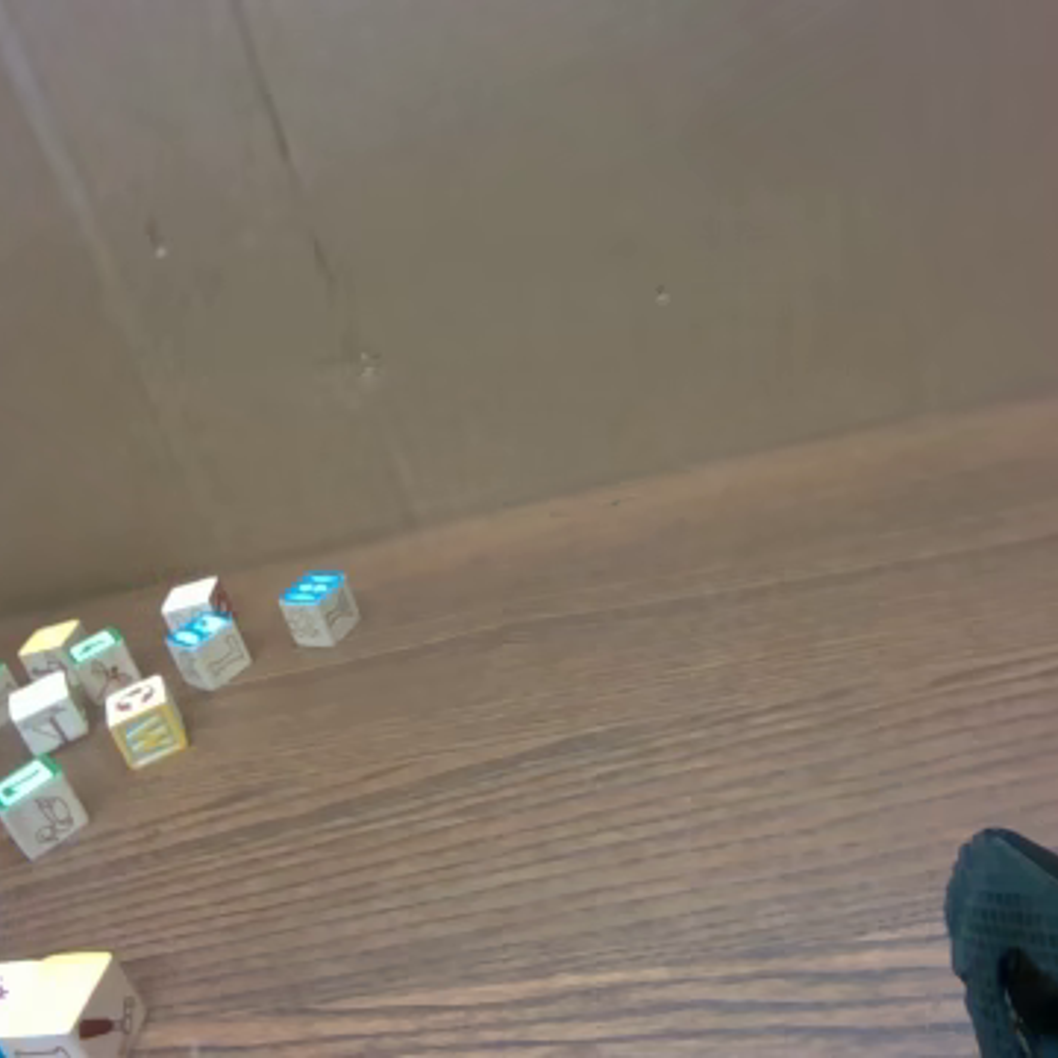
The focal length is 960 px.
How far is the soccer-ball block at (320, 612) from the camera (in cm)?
54.9
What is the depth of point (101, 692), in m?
0.551
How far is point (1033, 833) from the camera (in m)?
0.301
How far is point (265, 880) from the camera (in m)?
0.382
